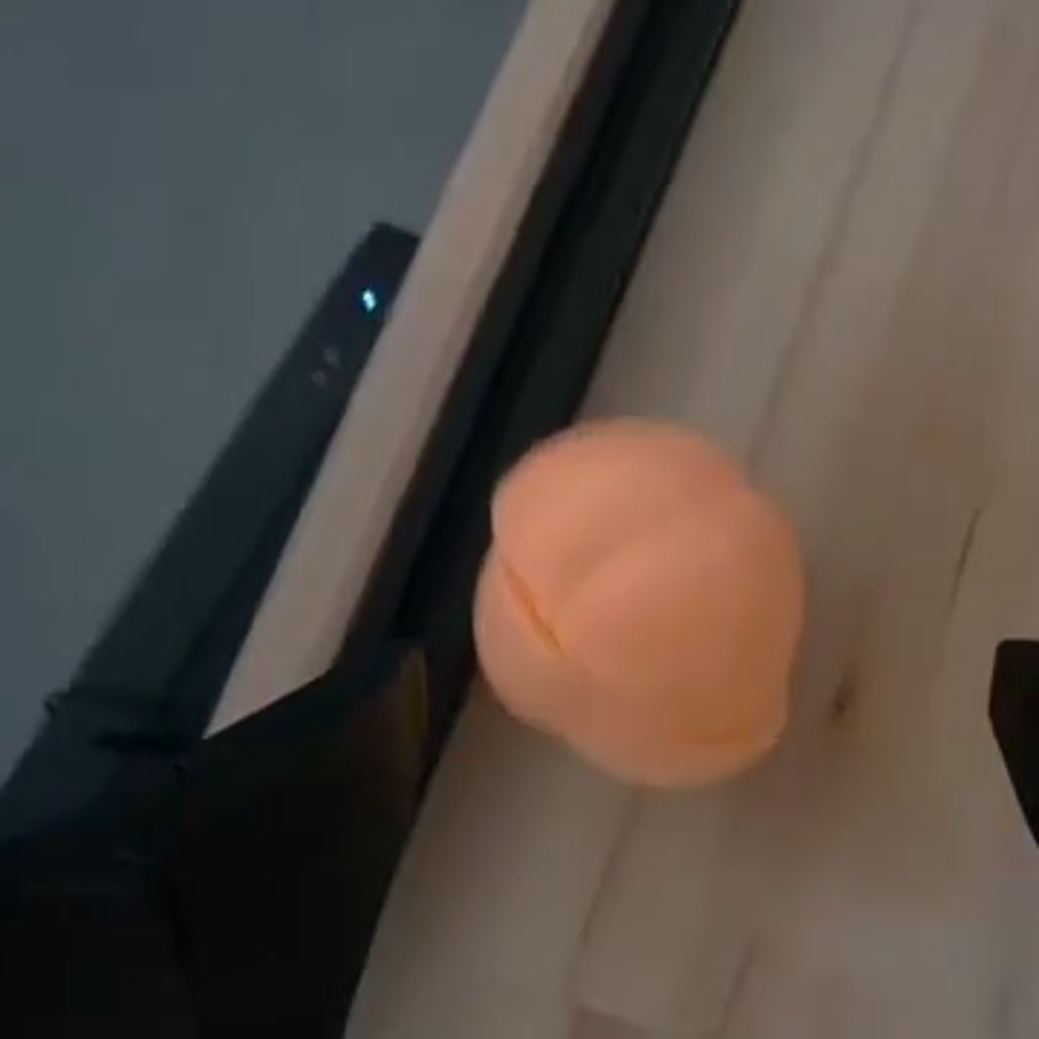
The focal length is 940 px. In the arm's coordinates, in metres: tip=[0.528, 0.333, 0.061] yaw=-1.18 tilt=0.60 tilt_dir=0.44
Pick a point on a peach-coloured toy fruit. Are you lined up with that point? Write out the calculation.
Peach-coloured toy fruit: at (639, 590)
Spot straight below the gripper: (709, 702)
Offset right in the image ~ -0.009 m
Offset up in the image ~ 0.015 m
Image right, in the arm's axes = (cos(yaw), sin(yaw)) = (cos(-1.18), sin(-1.18)) = (0.381, -0.925)
Image up, in the arm's axes = (-sin(yaw), cos(yaw)) = (0.925, 0.381)
Move = offset right * image right + offset up * image up = -0.009 * (0.381, -0.925) + 0.015 * (0.925, 0.381) = (0.010, 0.014) m
New position = tip + move = (0.528, 0.333) + (0.010, 0.014) = (0.538, 0.347) m
Length of the move = sqrt(0.010**2 + 0.014**2) = 0.017 m
Lined up (within 0.02 m)? 0.017 < 0.02, so yes
